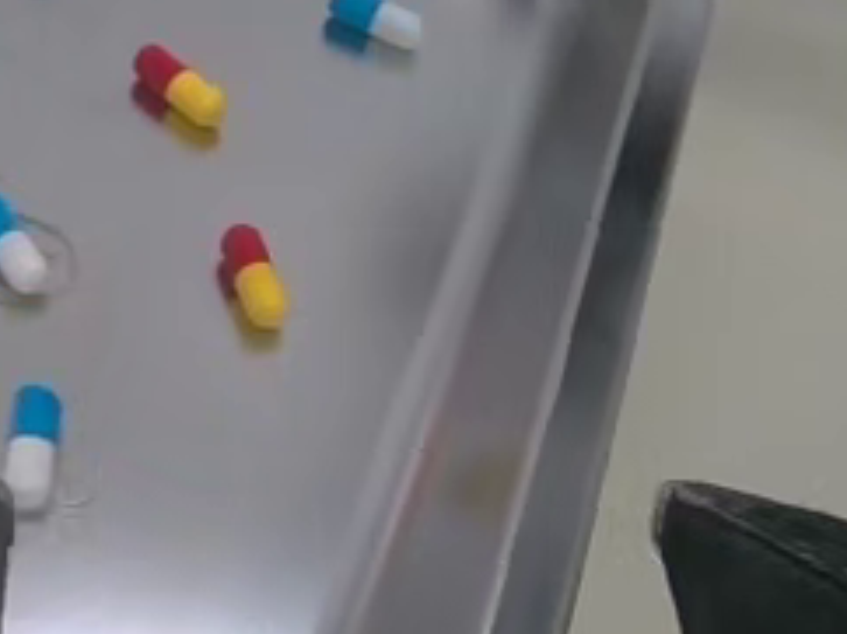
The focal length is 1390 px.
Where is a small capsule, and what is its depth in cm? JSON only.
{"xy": [162, 71], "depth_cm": 25.3}
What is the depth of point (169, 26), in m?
0.272
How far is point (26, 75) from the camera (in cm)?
25.9
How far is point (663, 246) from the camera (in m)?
0.254
